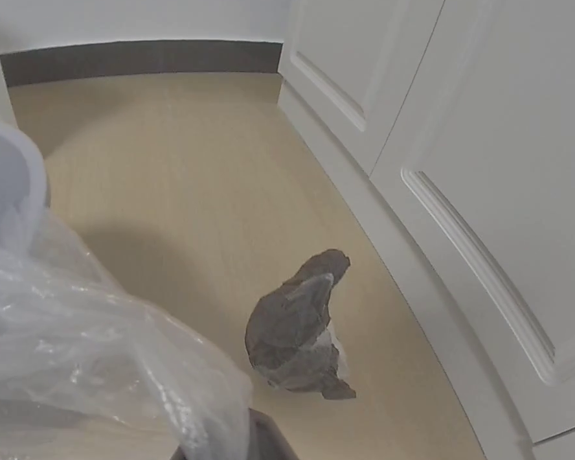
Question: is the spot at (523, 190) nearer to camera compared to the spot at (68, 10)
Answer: Yep.

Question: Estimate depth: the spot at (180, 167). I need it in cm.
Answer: 55.8

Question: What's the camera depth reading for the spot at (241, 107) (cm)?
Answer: 75.8

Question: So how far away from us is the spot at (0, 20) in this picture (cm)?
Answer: 52.6

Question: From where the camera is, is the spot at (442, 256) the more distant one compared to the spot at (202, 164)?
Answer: Nope.

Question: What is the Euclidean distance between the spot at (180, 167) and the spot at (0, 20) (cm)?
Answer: 61.7

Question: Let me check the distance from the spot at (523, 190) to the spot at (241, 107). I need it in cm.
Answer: 62.5

